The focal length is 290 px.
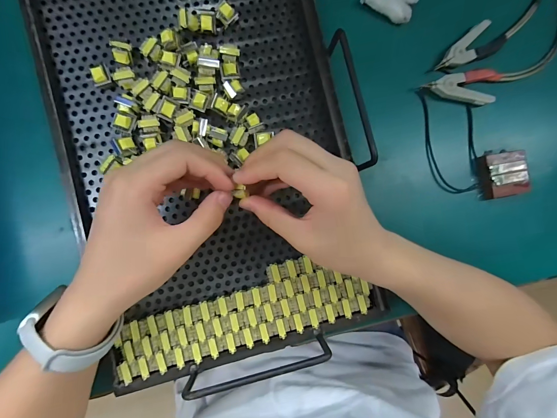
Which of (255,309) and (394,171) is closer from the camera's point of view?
(255,309)

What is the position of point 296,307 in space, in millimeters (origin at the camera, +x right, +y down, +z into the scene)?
(18, 96, 284)

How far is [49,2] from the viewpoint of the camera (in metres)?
0.284

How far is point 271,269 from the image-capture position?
0.928 feet

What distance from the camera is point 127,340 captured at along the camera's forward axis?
269 mm

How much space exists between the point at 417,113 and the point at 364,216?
179 millimetres

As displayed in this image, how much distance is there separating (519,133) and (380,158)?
0.697 ft

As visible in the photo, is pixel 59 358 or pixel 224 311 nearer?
pixel 59 358

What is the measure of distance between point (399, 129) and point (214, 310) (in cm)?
28.6

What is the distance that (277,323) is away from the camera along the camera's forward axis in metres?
0.281

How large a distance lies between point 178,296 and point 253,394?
188 millimetres

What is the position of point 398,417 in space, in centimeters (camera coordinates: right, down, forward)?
(12.3, 21.3, 29.7)

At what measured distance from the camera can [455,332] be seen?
0.284 m

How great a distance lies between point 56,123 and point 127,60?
8.9 cm

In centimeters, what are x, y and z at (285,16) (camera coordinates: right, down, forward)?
(0.7, -20.3, 30.6)

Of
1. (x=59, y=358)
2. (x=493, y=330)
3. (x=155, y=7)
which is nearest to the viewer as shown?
(x=59, y=358)

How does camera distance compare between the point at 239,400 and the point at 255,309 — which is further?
the point at 239,400

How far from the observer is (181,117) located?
0.278 m

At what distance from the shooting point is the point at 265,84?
30.3cm

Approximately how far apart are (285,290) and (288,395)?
0.581 feet

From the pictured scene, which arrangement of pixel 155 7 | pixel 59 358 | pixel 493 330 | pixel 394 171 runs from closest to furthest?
pixel 59 358, pixel 493 330, pixel 155 7, pixel 394 171

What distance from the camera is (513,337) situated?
0.263 m

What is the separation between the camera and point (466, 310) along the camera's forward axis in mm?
259
